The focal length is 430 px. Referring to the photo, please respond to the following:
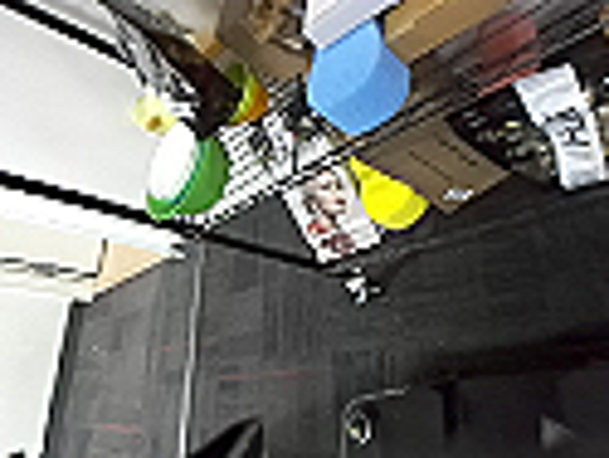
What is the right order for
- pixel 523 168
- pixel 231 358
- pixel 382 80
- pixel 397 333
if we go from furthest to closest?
pixel 231 358
pixel 397 333
pixel 523 168
pixel 382 80

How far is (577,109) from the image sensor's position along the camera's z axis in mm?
516

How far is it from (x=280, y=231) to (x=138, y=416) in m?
1.25

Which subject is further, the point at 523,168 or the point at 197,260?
the point at 197,260

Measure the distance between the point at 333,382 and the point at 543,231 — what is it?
0.71m

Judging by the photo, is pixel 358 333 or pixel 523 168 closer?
pixel 523 168

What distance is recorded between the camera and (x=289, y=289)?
1.51 meters

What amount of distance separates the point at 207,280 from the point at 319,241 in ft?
3.63

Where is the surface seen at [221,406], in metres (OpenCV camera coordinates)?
(-0.311, 0.674, 1.627)

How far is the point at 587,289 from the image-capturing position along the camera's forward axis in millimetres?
810

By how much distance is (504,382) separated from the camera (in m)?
0.67

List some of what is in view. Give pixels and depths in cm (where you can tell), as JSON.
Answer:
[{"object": "floor", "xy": [484, 294], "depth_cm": 96.6}, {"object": "magazine", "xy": [333, 211], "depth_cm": 96.3}, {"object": "green tub", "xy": [187, 172]}]

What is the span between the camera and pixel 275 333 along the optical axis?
59.41 inches

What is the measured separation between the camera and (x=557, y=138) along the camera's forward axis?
0.58 meters

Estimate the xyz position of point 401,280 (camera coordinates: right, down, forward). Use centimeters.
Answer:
(26.9, 14.1, 115.3)

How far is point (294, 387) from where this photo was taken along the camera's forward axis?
1.36 metres

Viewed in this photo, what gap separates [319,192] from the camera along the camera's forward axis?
958mm

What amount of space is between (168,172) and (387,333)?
69.3 centimetres
